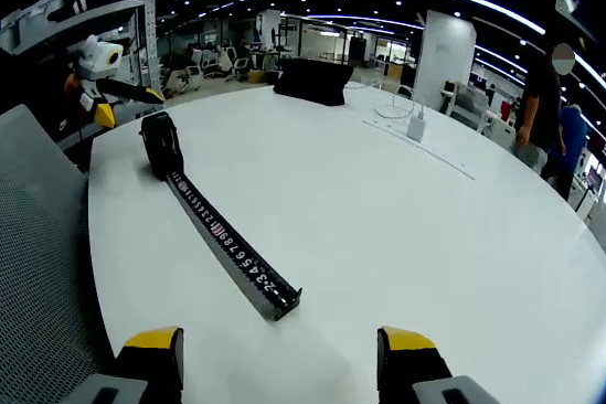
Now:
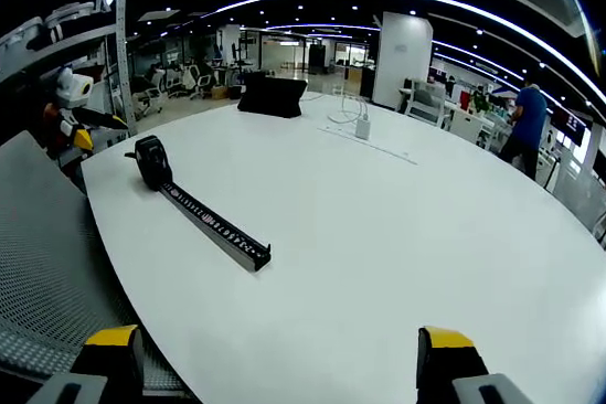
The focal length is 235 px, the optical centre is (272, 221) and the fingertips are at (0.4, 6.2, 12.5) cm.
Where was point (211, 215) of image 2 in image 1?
[223, 225]
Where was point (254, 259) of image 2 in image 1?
[273, 303]
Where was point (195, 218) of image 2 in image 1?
[202, 226]
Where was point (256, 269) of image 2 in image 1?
[277, 318]
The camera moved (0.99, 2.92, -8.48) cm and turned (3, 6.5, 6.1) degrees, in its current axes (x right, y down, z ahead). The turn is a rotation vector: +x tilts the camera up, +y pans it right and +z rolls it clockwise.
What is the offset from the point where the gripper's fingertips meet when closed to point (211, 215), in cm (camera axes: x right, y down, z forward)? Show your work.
Match in image 1: (223, 225)
Lens distortion: small
Corrected for the turn = (223, 225) rotated by (-3, -6.5, -6.1) degrees = (196, 244)
Parallax in y = 244 − 215 = 29 px
Pixels from centre = 244 − 221 = 23 px
Depth = (focal length × move down − pixels from centre × move ahead) ÷ parallax = (235 × 2.92 − 23 × (-8.48)) ÷ 29 = (686.2 − (-195.04)) ÷ 29 = 881.24 ÷ 29 = 30.4 cm
Right of the camera ≈ -8.1 cm
Down from the camera ≈ -0.8 cm
Offset = (right, down, depth) − fingertips = (-8.1, -0.8, 30.4) − (0.4, 6.2, 12.5) = (-8.5, -7.0, 17.9) cm
Between the fingers? no
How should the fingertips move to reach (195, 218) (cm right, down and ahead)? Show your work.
Match in image 1: (202, 226)
Lens distortion: small
Corrected for the turn = (202, 226) rotated by (-3, -6.5, -6.1) degrees = (173, 248)
Parallax in y = 248 − 218 = 30 px
Pixels from centre = 248 − 221 = 27 px
Depth = (focal length × move down − pixels from centre × move ahead) ÷ parallax = (235 × 2.92 − 27 × (-8.48)) ÷ 30 = (686.2 − (-228.96)) ÷ 30 = 915.16 ÷ 30 = 30.5 cm
Right of the camera ≈ -10.3 cm
Down from the camera ≈ -0.5 cm
Offset = (right, down, depth) − fingertips = (-10.3, -0.5, 30.5) − (0.4, 6.2, 12.5) = (-10.7, -6.7, 18.0) cm
Between the fingers? no
